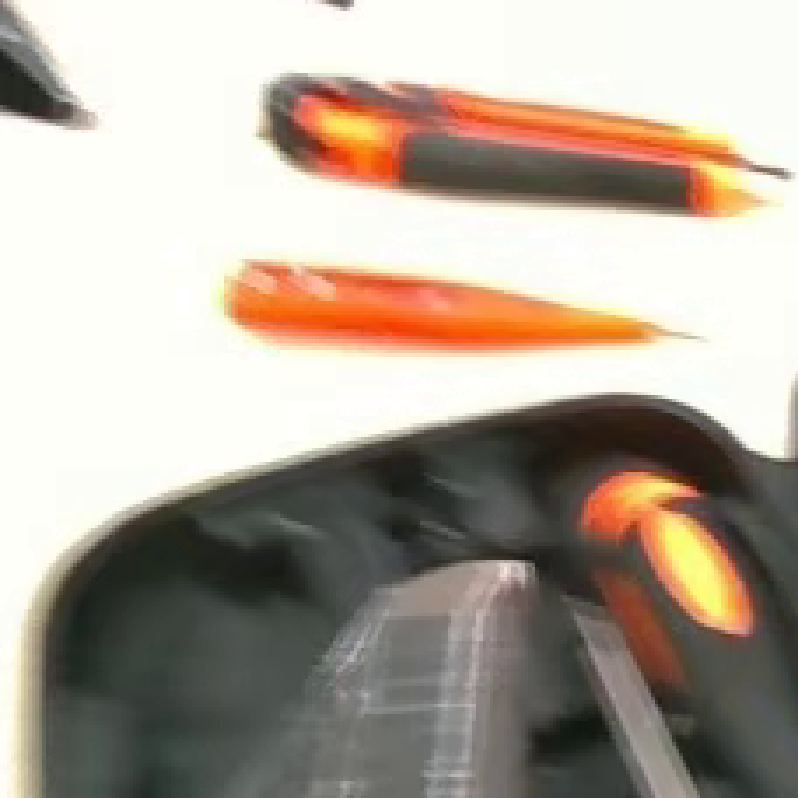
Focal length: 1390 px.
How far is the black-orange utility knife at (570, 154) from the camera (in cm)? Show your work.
True span ~ 14.4 cm
Edges: (263, 120), (784, 178)
Apparent span = sqrt((784 - 263)**2 + (178 - 120)**2) = 524 px
Depth = focal length * true span / apparent span = 1390 * 14.4 / 524 = 38.2 cm
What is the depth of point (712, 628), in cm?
24.7
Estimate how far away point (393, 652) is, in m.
0.083
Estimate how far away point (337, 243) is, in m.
0.358
